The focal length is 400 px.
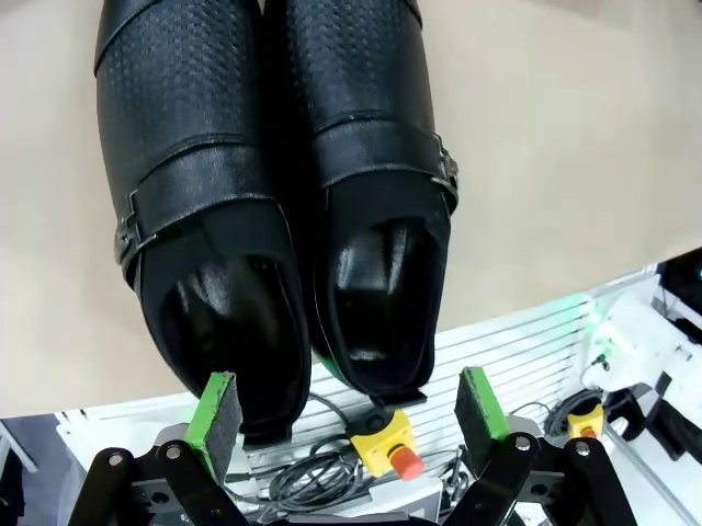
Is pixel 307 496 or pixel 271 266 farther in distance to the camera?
pixel 307 496

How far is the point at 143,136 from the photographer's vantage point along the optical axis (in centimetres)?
13.6

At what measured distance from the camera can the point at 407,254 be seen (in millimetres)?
172

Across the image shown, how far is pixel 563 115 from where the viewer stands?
265mm

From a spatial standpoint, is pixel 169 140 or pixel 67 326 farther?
pixel 67 326

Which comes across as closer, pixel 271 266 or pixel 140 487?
pixel 140 487

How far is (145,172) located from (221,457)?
0.349 feet

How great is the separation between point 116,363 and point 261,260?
0.579 ft

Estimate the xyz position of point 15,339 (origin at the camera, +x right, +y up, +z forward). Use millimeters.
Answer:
(-233, -49, 203)

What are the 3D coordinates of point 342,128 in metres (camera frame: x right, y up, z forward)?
(-0.003, 0.053, 0.145)

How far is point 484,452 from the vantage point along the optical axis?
10.2cm

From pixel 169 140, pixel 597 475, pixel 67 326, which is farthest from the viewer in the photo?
pixel 67 326

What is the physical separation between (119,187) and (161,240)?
37 mm

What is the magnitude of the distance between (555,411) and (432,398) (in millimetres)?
354

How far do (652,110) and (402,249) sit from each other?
344mm

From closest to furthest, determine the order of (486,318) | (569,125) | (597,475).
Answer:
(597,475)
(569,125)
(486,318)

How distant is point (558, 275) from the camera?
0.34m

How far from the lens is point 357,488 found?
611 millimetres

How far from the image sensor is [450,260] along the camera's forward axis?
286 mm

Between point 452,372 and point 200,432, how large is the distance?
50.1 centimetres

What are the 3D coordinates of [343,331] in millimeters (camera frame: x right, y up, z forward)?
(-3, -28, 175)

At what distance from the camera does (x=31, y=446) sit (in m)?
1.28

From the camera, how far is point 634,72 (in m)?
0.27
